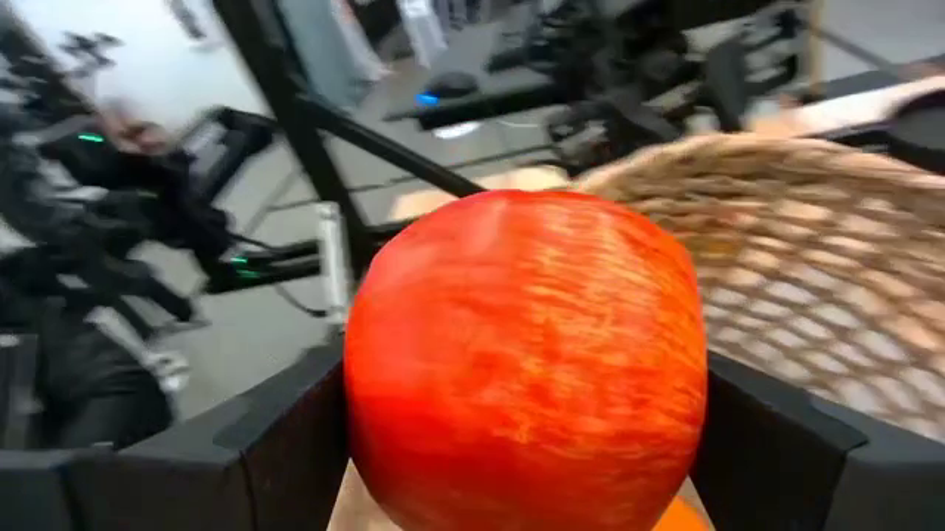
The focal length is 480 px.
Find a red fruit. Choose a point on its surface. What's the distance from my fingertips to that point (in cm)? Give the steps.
Where the fingertips would meet: at (515, 349), depth ≈ 10.9 cm
Red fruit: at (526, 345), depth ≈ 7.3 cm
Ahead = object depth - fingertip depth = 7.3 - 10.9 = -3.6 cm
Right of the fingertips ≈ -0.2 cm
Down from the fingertips ≈ -0.7 cm
Straight-line distance = sqrt(ahead^2 + right^2 + down^2) = sqrt((-3.6)^2 + (-0.2)^2 + (-0.7)^2) = 3.7 cm
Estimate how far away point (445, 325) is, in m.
0.076
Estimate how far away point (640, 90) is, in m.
0.343
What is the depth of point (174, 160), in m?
0.630
